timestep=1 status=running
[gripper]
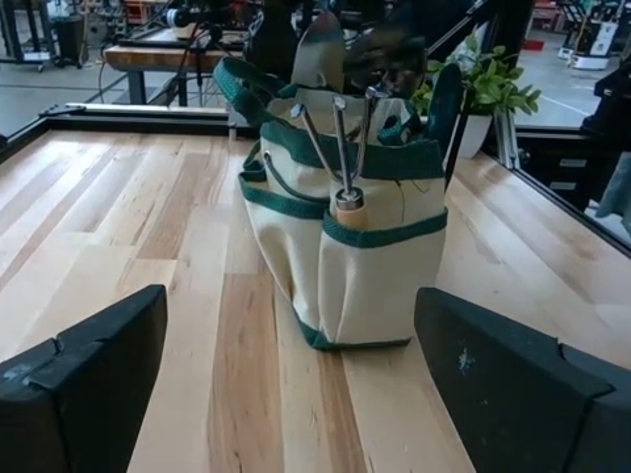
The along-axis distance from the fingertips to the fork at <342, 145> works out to 133 mm.
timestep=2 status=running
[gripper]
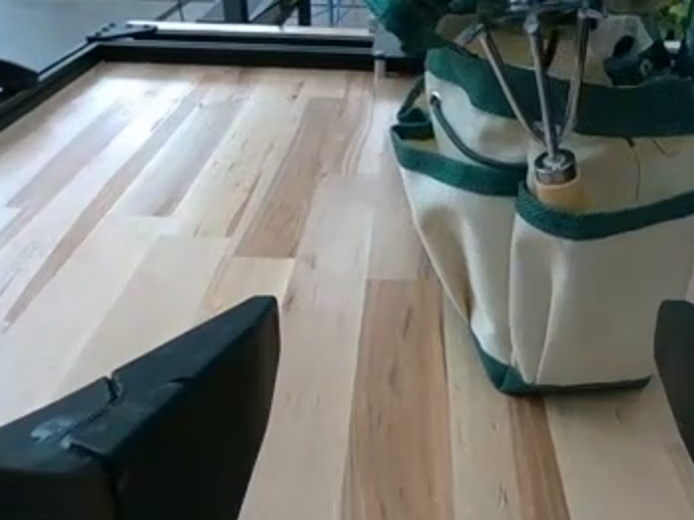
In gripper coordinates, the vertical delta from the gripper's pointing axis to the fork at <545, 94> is 21 mm up.
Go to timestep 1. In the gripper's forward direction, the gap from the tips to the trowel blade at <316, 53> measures 260 mm.
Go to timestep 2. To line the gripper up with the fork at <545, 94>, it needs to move 34 mm right.
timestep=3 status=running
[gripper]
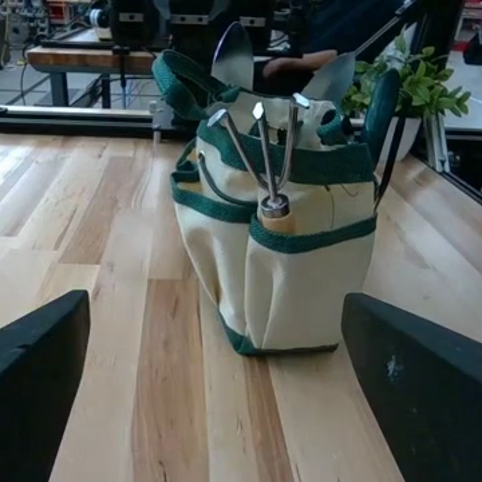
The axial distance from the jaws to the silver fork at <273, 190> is 135 mm.
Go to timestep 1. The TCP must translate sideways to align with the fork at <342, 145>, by 34 mm right.
